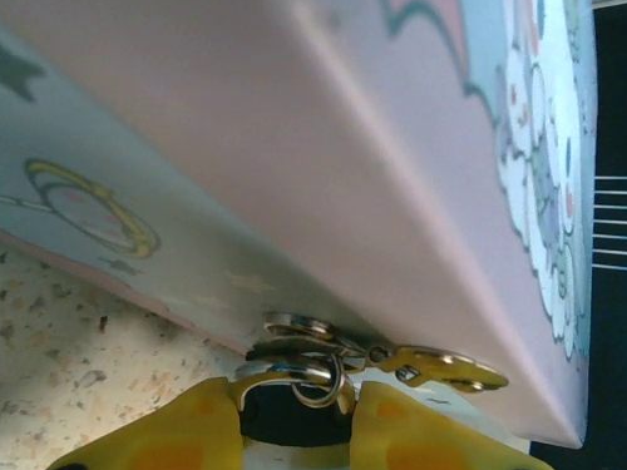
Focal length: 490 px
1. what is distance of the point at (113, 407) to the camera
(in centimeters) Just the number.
11.0
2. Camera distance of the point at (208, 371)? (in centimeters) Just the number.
13.4
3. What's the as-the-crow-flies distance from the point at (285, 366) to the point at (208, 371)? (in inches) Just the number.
2.5
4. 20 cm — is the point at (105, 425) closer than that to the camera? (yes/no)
yes
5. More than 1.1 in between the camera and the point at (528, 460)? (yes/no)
yes
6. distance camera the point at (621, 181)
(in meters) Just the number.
0.609
